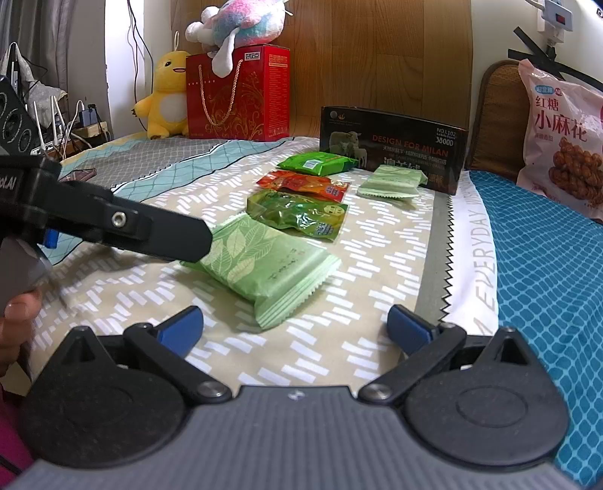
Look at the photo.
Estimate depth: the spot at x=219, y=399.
Roughly 5.3 centimeters
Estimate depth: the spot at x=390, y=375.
Roughly 6.0 centimeters
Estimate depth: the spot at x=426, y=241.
Roughly 21.0 centimeters
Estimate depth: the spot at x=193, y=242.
Roughly 10.9 centimeters
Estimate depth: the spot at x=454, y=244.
Roughly 20.5 centimeters
